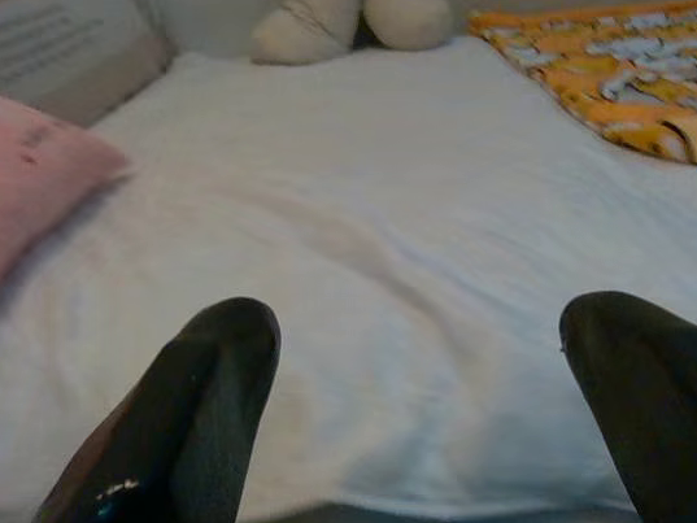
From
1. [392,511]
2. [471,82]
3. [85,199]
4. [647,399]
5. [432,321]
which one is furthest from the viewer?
[471,82]

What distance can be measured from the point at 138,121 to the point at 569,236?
2.346 ft

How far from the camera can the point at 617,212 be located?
50.1cm

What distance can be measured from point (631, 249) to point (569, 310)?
1.324 ft

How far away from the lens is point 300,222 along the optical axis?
52.5cm

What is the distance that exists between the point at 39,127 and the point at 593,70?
0.83 m

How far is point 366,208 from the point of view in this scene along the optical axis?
1.787 ft

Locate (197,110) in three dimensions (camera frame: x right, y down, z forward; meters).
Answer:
(-0.256, -0.256, 0.907)

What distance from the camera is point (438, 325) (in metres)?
0.38

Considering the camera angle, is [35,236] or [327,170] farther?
[327,170]

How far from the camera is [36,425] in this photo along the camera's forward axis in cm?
34.6

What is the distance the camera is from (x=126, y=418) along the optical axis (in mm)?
65

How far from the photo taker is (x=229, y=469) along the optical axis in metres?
0.08

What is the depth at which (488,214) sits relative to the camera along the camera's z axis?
0.52 meters

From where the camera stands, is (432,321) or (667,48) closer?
(432,321)

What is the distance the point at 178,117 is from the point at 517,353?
72.3 centimetres

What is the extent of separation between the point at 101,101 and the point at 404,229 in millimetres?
725

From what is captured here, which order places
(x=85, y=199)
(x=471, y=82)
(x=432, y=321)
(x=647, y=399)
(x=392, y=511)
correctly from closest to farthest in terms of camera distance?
1. (x=647, y=399)
2. (x=392, y=511)
3. (x=432, y=321)
4. (x=85, y=199)
5. (x=471, y=82)

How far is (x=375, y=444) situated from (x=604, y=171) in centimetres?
42.8

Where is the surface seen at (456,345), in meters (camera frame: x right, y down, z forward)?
(0.075, 0.058, 0.361)

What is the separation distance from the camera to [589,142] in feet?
2.12

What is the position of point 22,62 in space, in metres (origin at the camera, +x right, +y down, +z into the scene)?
(-0.500, -0.305, 0.830)
